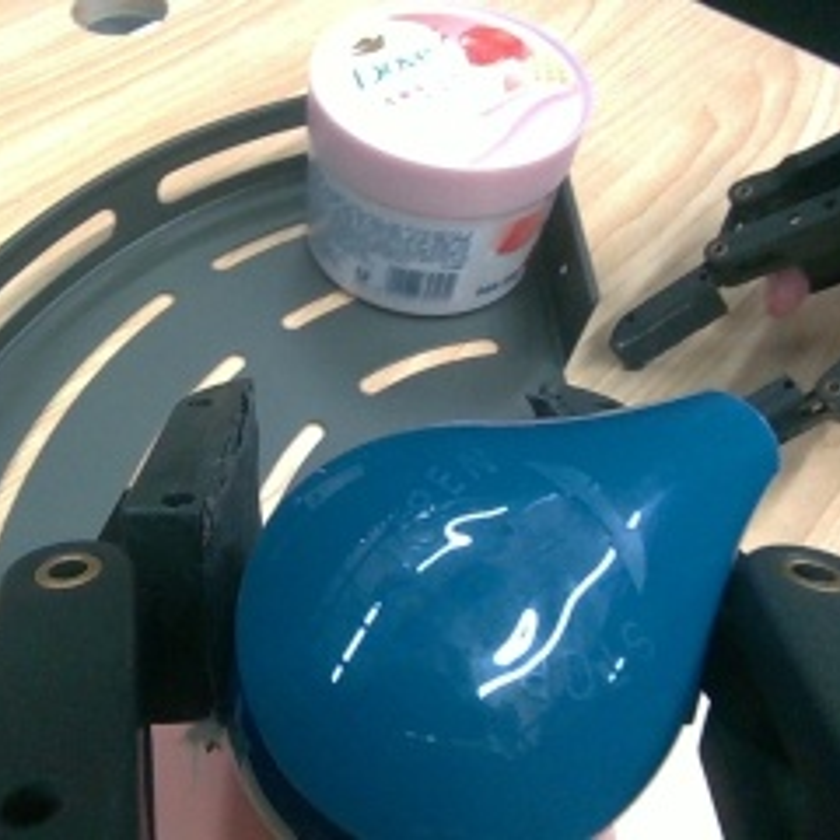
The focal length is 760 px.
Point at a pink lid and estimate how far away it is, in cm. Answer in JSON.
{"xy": [446, 148], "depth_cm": 23.6}
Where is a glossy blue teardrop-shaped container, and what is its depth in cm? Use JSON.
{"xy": [491, 593], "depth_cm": 7.1}
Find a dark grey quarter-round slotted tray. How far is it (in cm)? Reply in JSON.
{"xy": [5, 435], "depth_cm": 25.4}
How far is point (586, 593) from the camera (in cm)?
7.2
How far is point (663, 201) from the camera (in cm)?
33.7
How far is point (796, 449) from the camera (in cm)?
26.9
